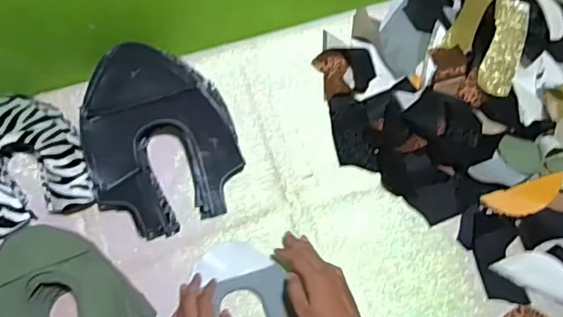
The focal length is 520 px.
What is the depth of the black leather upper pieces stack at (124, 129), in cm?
68.3
